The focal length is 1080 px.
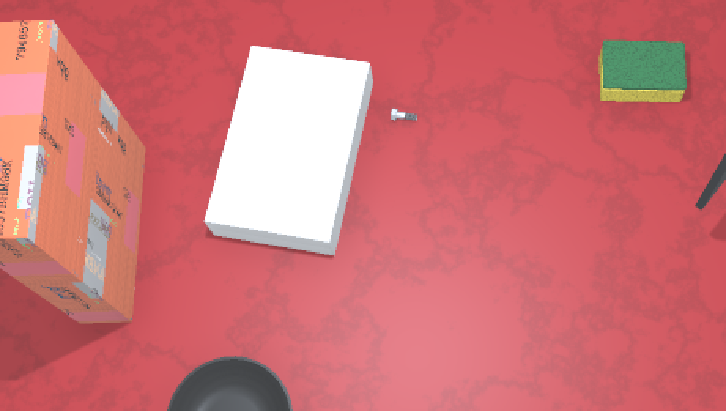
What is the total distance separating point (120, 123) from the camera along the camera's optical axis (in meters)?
1.136

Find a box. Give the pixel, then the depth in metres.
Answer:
(54, 175), 0.947 metres

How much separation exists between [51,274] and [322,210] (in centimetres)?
28.4

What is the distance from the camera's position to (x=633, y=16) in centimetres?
122.6

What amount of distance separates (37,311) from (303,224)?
306mm

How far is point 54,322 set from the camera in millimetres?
1166

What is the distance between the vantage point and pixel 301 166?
1147 mm

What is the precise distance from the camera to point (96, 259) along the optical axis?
1.051m

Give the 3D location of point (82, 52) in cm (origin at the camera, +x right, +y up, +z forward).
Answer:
(-32.9, 18.0, 127.5)

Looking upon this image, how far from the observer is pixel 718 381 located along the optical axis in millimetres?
1078

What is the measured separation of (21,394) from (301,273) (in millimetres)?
317

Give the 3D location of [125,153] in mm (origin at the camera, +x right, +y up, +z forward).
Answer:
(-251, 55, 1149)

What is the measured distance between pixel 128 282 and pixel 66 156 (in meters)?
0.211

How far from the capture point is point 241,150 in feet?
3.806

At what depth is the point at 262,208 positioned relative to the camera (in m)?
1.135

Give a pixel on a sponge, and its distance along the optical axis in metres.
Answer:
(643, 71), 1.161 metres
